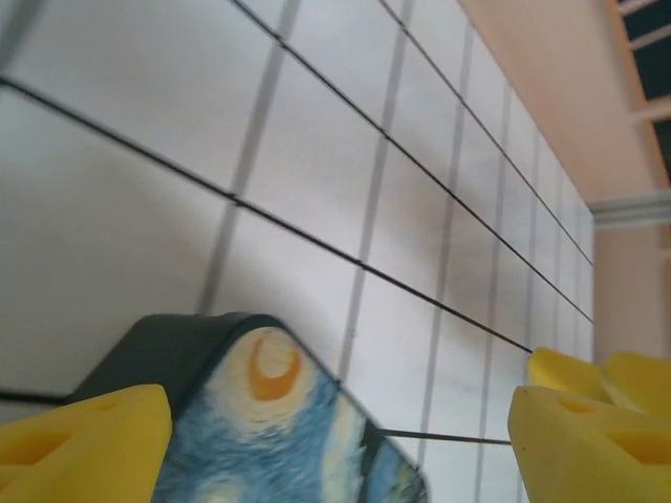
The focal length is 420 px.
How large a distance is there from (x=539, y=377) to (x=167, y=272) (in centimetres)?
21.6

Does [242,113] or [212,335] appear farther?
[242,113]

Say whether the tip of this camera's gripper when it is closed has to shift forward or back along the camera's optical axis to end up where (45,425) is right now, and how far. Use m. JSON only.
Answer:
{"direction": "back", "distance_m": 0.022}

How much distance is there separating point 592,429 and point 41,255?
0.167 metres

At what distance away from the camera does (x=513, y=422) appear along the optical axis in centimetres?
9.2

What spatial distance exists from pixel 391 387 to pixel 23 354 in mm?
211

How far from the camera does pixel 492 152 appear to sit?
438mm

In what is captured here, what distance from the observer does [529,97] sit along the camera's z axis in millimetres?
534

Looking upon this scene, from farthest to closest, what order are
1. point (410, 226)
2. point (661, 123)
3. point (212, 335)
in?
point (661, 123), point (410, 226), point (212, 335)

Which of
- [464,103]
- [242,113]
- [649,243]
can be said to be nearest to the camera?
[242,113]

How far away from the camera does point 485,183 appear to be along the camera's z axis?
419mm

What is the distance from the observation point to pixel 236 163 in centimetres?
20.6

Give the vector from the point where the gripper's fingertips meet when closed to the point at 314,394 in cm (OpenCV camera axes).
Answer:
(-0.8, 1.1, 3.9)

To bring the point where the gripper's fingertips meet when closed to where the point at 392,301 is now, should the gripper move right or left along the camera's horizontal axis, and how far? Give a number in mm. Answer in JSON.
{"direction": "right", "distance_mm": 40}

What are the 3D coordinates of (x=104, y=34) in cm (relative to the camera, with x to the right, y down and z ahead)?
(-9.2, -8.8, 16.5)

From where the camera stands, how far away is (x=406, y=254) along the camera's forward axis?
1.006ft

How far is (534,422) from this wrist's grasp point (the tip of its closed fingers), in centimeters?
4.1

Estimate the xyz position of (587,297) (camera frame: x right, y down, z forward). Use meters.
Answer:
(0.420, 0.071, 0.679)

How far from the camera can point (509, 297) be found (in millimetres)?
440

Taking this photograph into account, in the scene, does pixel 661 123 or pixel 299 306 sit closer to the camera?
pixel 299 306

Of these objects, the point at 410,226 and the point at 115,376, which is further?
the point at 410,226

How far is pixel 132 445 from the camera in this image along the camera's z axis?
0.079m

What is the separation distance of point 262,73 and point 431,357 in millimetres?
233

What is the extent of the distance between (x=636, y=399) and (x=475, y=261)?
236 mm

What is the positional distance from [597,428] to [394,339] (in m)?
0.221

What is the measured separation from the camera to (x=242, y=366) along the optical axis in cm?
11.1

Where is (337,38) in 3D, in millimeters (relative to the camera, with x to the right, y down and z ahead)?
(2, -140, 268)
